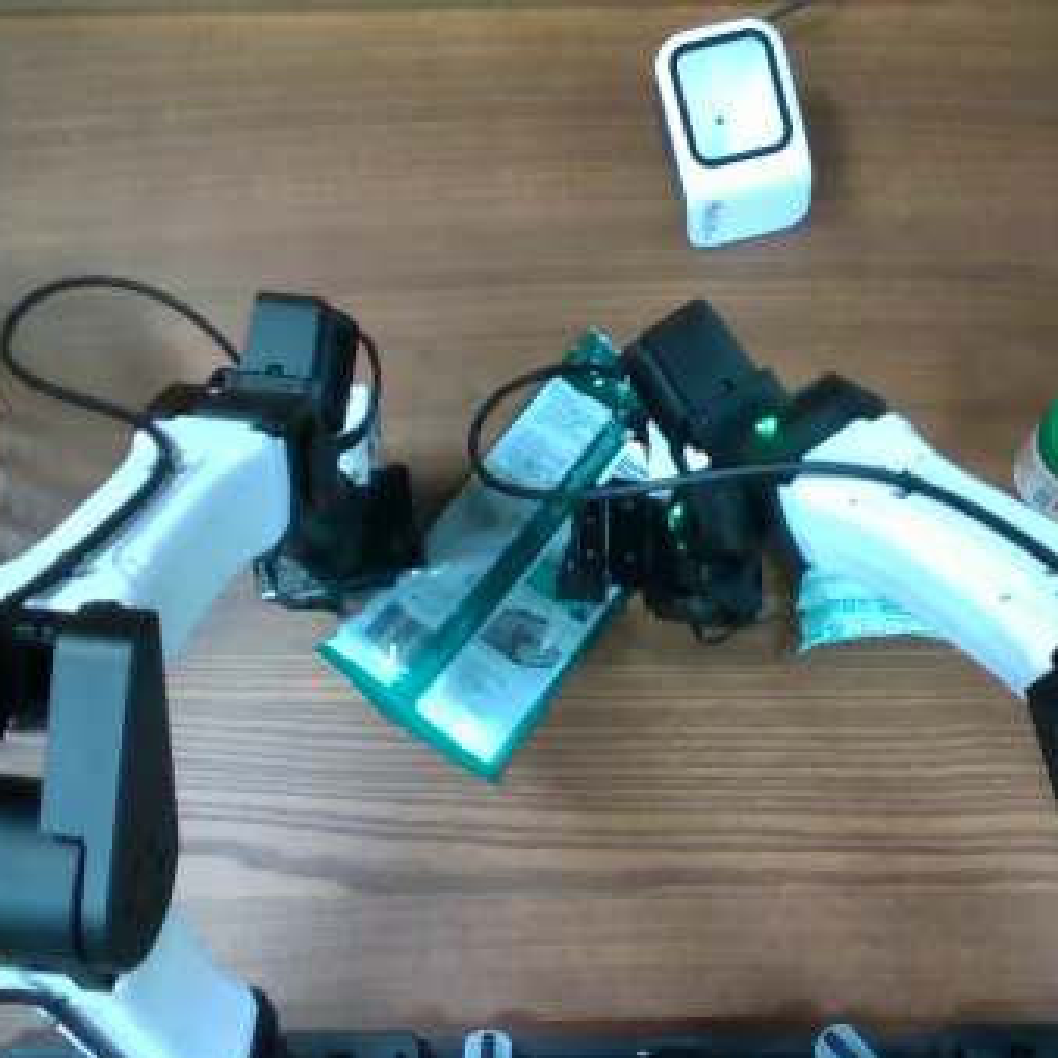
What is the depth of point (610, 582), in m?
0.778
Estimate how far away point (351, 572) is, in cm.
82.5
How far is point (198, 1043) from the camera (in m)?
0.635
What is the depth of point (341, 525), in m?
0.778
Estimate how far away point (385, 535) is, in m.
0.830
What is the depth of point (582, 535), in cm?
80.2
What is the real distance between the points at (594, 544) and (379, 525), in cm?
12.9
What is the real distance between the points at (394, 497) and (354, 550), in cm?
4.7
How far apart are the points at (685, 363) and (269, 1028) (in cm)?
39.2
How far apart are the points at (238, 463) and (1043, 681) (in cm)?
34.3
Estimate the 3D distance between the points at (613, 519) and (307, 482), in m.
0.186
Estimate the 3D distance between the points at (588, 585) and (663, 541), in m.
0.053
